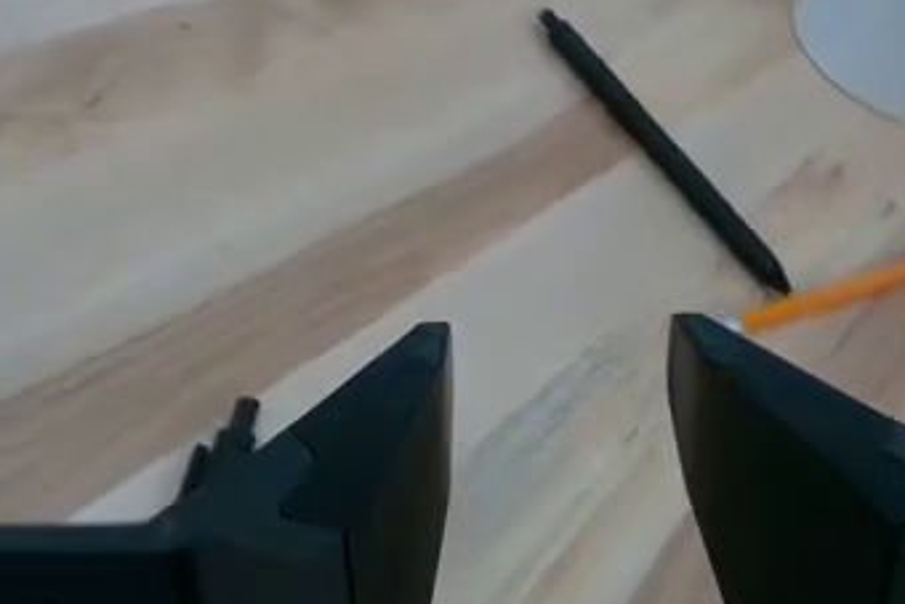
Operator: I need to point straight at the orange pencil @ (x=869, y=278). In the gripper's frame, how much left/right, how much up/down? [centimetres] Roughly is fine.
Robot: right: 14 centimetres, then down: 8 centimetres
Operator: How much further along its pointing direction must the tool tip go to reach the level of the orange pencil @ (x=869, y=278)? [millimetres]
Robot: 201 millimetres
